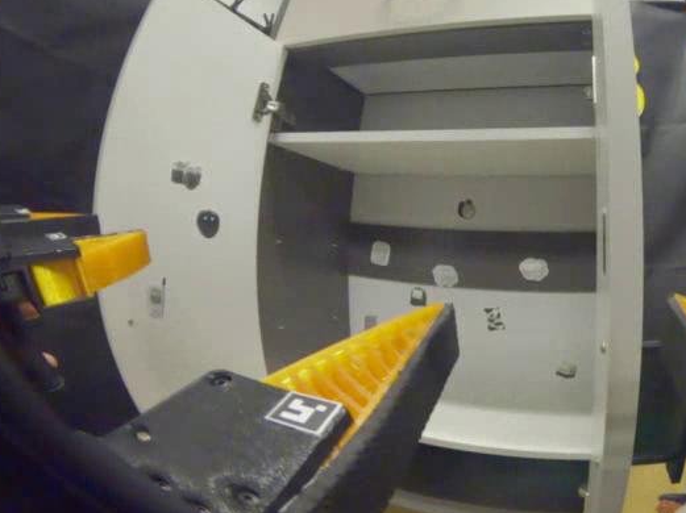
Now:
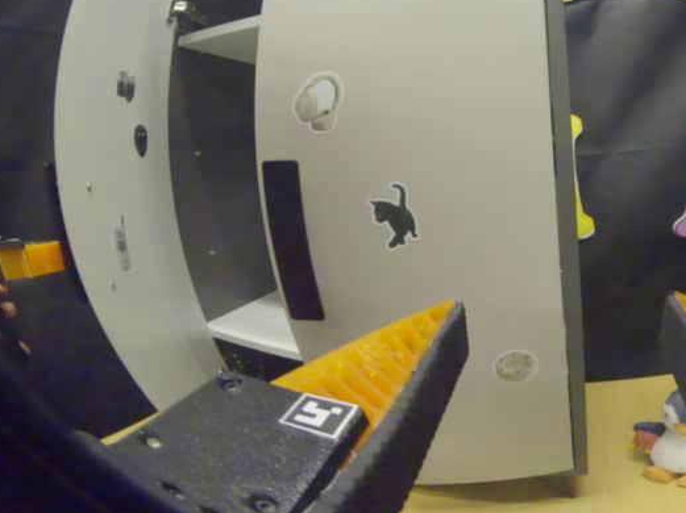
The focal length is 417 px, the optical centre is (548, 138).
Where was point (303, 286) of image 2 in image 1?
hidden
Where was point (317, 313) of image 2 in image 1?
hidden
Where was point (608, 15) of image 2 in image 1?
[662, 139]
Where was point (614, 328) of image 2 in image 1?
[647, 428]
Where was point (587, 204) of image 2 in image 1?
hidden
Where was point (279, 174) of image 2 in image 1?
moved
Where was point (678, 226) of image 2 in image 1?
out of view
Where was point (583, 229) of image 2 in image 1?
hidden
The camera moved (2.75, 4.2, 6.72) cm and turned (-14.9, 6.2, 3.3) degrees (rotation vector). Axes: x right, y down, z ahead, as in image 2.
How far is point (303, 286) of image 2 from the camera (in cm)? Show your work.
In image 1: hidden, so can't triangulate
Depth by eye ~ 32.5 cm
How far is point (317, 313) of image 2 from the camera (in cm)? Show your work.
In image 1: hidden, so can't triangulate
Depth by eye ~ 32.9 cm
